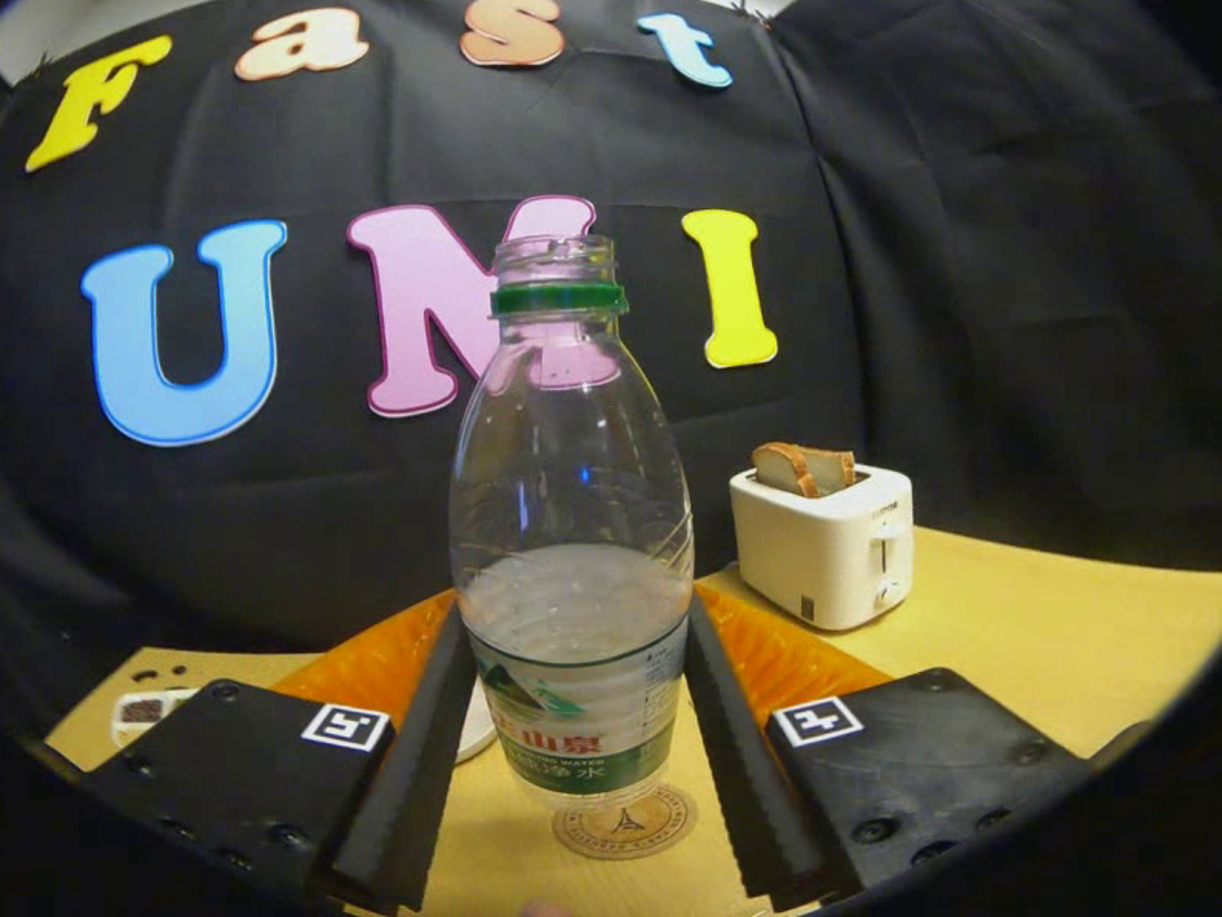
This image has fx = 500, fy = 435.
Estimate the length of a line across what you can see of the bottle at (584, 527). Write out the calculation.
Actual size ≈ 5.5 cm
Edge pixels: (450, 527), (692, 527)
Size in the image = 692 - 450 = 242 px
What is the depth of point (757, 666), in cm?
9.2
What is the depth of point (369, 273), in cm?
58.0
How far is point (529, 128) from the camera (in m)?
0.684
